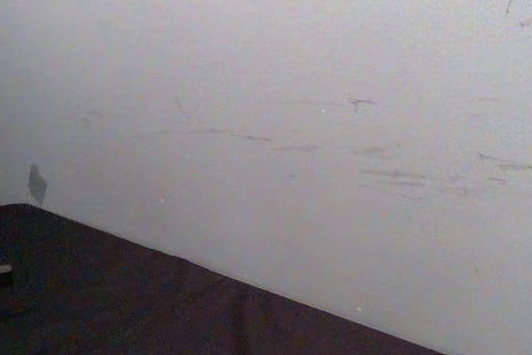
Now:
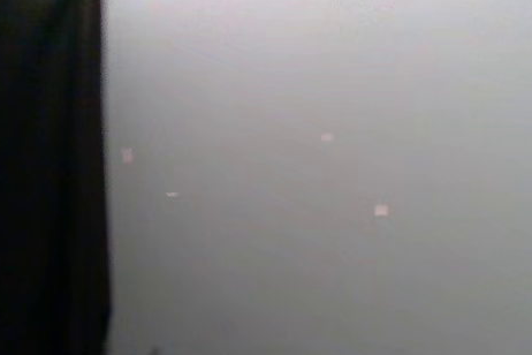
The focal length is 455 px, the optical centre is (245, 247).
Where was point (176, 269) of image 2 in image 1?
[31, 68]
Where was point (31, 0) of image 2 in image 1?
out of view
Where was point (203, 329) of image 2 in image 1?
[75, 131]
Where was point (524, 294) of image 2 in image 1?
[383, 4]
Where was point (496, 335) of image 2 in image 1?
[358, 59]
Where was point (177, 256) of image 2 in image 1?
[29, 52]
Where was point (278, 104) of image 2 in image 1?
out of view
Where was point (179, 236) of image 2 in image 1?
[24, 26]
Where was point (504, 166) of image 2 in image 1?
out of view
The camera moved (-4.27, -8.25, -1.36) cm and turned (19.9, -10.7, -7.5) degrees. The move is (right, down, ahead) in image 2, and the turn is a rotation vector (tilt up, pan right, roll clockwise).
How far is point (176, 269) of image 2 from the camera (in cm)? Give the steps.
In image 1: (31, 68)
Lens distortion: small
Without the rotation = (31, 68) rotated by (-19.9, 10.7, 7.5) degrees = (151, 222)
Parallax in y = 222 − 269 = -47 px
Pixels from centre = 222 − 247 = -25 px
Depth = (focal length × move down − pixels from centre × move ahead) ÷ parallax = (455 × (-8.25) − (-25) × (-1.36)) ÷ (-47) = (-3753.75 − 34) ÷ (-47) = -3787.75 ÷ (-47) = 80.6 cm
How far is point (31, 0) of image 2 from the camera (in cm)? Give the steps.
In image 1: out of view, so can't triangulate
Estimated depth ≈ 91.9 cm
